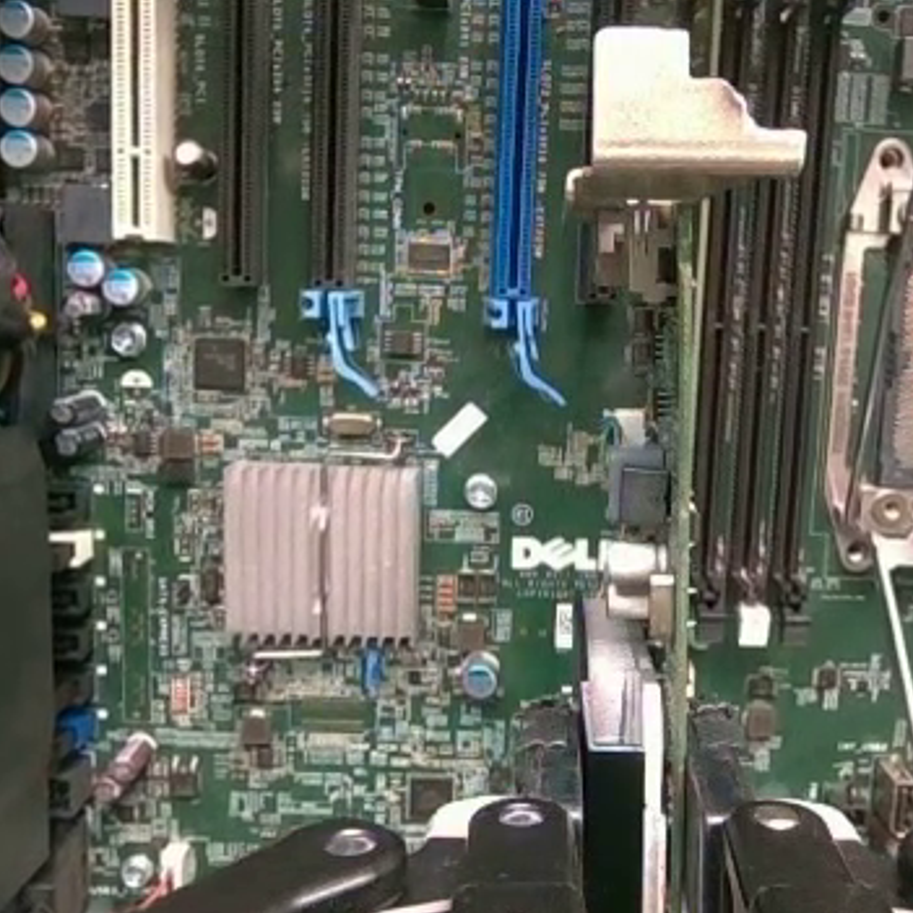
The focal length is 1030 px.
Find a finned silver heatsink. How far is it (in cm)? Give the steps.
Position in the image: (321, 534)
Opposite edges: (224, 555), (417, 555)
Size in the image = 417 - 224 = 193 px
Physical size ≈ 4.4 cm
Distance from the camera = focal length · physical size / size in the image = 1030 · 4.4 / 193 = 23.5 cm
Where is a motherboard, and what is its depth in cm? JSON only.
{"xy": [771, 318], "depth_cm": 24.0}
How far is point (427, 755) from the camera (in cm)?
25.4
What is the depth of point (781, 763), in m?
0.259
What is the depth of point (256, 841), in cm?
25.5
